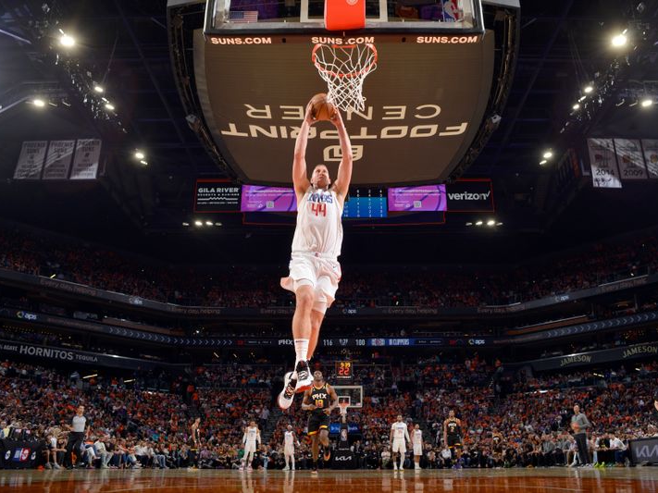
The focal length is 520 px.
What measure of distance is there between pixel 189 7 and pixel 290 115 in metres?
2.45

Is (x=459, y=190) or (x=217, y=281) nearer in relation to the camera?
(x=459, y=190)

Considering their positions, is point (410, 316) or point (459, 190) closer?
point (459, 190)

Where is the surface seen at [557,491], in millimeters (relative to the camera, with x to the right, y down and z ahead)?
(1975, 2118, 4428)

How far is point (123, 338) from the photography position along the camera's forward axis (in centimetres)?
3244

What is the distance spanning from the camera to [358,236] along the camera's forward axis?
32.7 meters

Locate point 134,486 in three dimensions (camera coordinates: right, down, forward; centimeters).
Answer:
(-194, 241, 527)

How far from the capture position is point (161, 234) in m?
32.2

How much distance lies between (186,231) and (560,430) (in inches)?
883

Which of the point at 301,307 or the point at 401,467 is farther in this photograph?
the point at 401,467

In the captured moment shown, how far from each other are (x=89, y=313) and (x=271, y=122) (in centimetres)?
2755

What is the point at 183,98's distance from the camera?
9.72 meters

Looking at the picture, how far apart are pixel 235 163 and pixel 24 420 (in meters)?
17.1

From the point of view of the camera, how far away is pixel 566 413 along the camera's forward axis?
973 inches

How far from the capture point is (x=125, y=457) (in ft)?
62.7

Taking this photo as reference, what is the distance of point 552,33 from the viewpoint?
57.8 feet

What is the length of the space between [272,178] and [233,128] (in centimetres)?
134

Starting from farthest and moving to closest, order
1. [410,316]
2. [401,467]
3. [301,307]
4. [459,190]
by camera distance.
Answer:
[410,316], [459,190], [401,467], [301,307]

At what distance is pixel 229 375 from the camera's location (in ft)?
104

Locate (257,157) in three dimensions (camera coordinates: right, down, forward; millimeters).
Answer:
(-1422, -1777, 10440)

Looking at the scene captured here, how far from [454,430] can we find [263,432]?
13362 millimetres

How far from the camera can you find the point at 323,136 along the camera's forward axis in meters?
10.1

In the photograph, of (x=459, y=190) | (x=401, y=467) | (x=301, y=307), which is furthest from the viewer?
(x=459, y=190)
